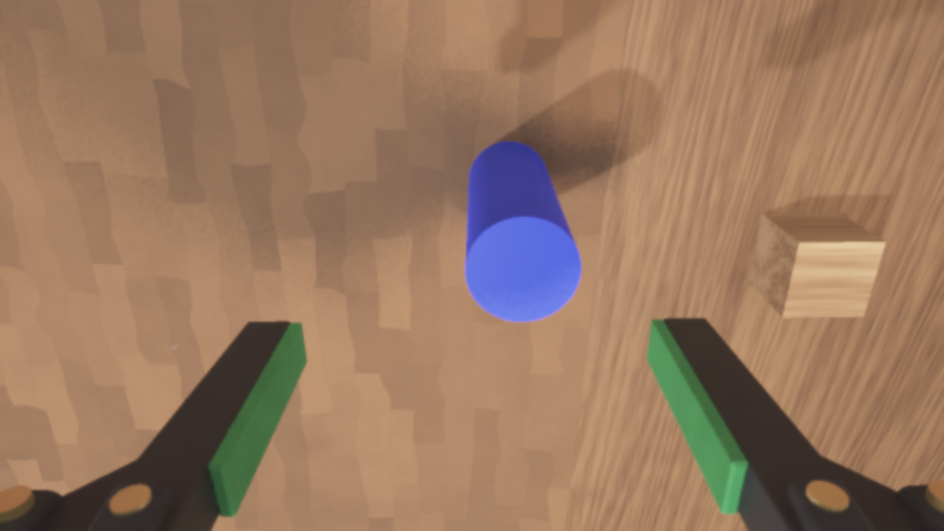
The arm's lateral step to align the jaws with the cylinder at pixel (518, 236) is 1.2 centimeters to the right.
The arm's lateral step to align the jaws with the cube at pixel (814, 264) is 13.0 centimeters to the right.
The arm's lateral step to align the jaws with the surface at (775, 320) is 13.9 centimeters to the right.
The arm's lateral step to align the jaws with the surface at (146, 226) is 14.2 centimeters to the left.
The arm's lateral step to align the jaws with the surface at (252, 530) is 12.4 centimeters to the left.
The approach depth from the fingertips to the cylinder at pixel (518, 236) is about 4.6 centimeters.
